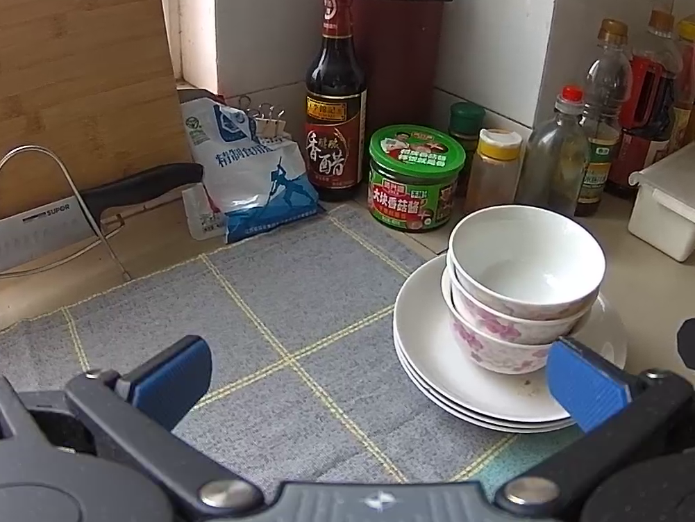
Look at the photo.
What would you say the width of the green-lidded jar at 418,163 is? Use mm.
91 mm
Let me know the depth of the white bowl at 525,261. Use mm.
383 mm
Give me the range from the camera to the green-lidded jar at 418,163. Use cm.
52.5 cm
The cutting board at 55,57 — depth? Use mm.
386 mm
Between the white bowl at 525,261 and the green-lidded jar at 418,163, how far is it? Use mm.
182 mm
